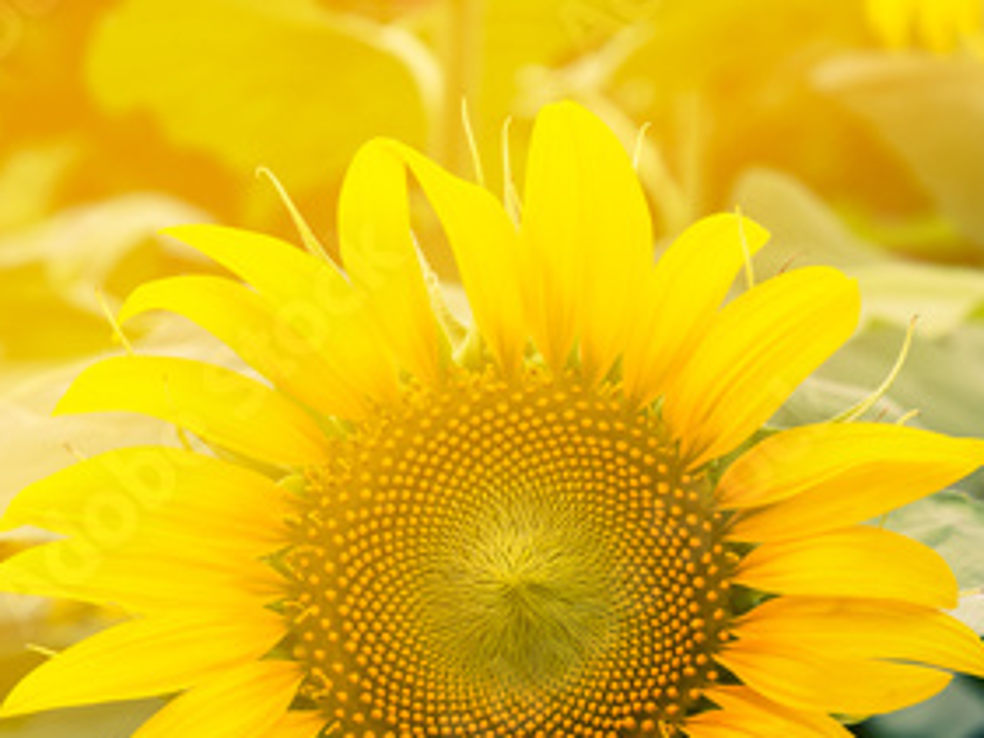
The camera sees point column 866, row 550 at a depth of 59 centimetres.
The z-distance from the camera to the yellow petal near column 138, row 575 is 59 centimetres.
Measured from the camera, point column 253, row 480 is 60 centimetres away.
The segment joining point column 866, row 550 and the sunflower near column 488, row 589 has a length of 8 centimetres.
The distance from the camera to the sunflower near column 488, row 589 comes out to 62 centimetres.
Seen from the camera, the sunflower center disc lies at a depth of 61 centimetres.
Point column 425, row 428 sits 61 centimetres from the camera.
